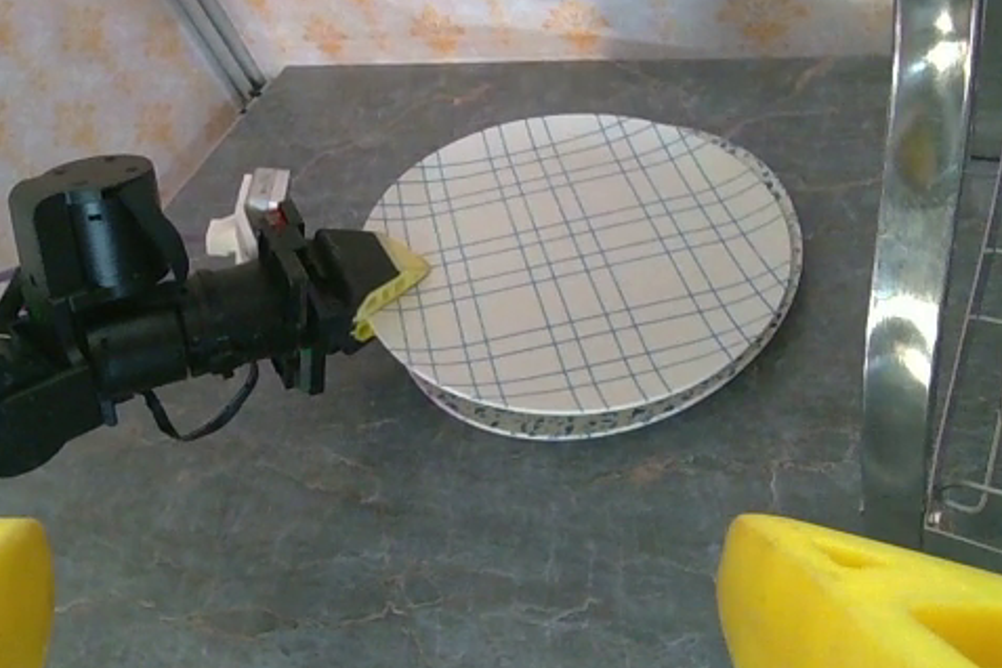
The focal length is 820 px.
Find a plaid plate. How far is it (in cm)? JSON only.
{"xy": [595, 265], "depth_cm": 51.2}
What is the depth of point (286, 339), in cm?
45.9
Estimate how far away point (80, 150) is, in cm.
82.5
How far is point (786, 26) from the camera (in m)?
0.577
